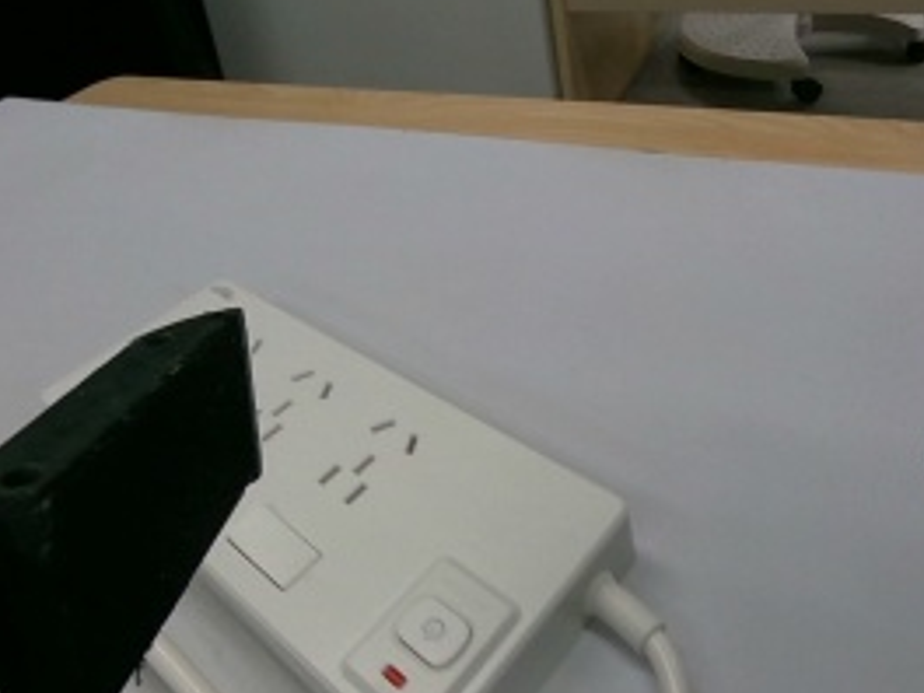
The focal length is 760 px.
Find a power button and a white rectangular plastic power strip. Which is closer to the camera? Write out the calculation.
Power button: at (432, 628), depth ≈ 19.0 cm
White rectangular plastic power strip: at (418, 544), depth ≈ 21.2 cm
Depths: 19.0 < 21.2
Answer: power button
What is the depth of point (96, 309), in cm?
37.0
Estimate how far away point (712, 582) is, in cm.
21.9
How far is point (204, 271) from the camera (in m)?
0.384
